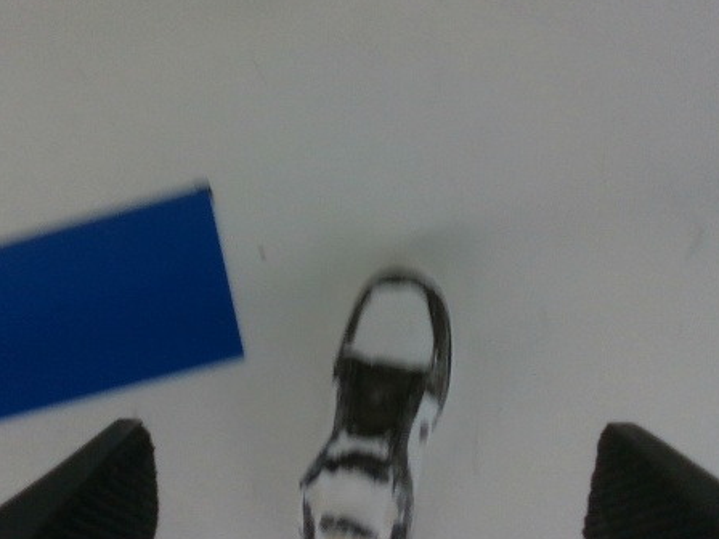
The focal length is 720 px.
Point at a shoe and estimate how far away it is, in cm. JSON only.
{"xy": [379, 424], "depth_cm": 29.3}
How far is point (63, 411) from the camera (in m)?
0.379
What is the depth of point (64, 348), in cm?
38.4
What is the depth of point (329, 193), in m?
0.378
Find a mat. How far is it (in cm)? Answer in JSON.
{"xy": [58, 313], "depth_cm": 38.9}
